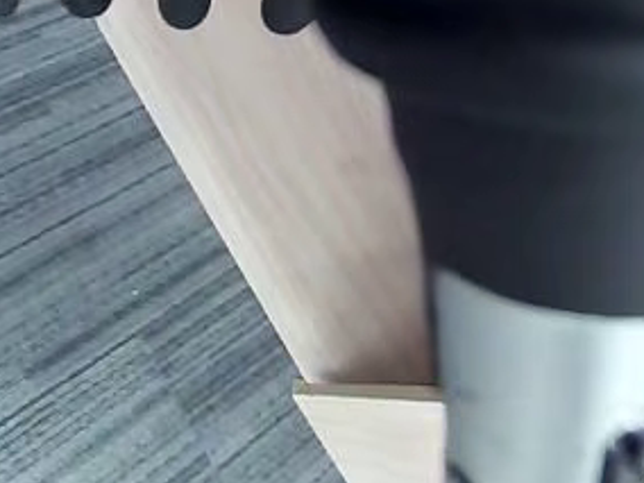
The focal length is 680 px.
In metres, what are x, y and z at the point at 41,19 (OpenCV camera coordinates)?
(-0.262, -0.208, 0.589)

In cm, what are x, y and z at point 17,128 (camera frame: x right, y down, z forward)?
(-26.9, -9.8, 56.2)

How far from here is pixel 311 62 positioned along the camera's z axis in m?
0.657

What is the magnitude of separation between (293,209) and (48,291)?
225 millimetres

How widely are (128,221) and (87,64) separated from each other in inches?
6.14

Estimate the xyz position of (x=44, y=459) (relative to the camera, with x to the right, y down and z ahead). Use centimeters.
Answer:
(-22.1, 17.3, 54.0)

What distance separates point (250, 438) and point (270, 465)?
0.031 metres

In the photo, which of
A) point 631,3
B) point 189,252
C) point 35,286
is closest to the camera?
point 631,3

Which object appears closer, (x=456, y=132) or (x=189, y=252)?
(x=456, y=132)

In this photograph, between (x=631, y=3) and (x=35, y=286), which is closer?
(x=631, y=3)

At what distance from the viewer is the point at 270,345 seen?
666 mm

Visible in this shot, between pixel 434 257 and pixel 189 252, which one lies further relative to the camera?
pixel 189 252

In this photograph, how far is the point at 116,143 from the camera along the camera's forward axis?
2.007 feet

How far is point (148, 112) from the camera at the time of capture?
0.633 metres

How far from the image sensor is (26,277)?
0.549 meters

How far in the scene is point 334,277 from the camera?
63.2 cm

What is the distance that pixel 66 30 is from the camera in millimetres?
601

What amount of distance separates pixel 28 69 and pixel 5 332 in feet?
0.771

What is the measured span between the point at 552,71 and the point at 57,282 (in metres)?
0.572

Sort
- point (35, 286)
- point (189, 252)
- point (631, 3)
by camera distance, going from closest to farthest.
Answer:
point (631, 3)
point (35, 286)
point (189, 252)

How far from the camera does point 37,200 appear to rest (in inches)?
22.16

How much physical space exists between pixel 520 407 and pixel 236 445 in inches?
23.70

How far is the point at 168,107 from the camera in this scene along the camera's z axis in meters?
0.599
